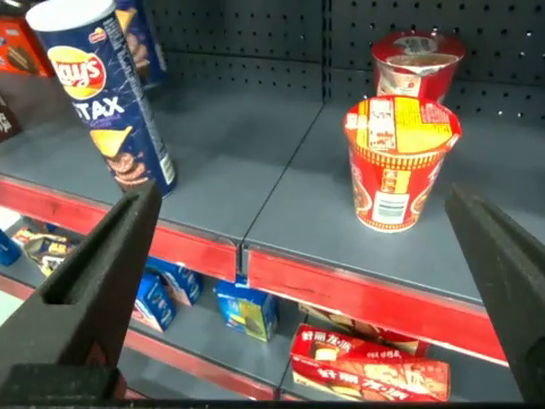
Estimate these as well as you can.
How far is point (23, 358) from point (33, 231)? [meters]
Approximately 0.995 meters
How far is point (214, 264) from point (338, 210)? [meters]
Approximately 0.146 meters
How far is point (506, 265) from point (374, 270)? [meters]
Approximately 0.262 meters
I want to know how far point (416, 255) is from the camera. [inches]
Approximately 13.9 inches
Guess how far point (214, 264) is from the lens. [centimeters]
Approximately 40.6 centimeters
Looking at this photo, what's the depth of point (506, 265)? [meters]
Approximately 0.091 meters
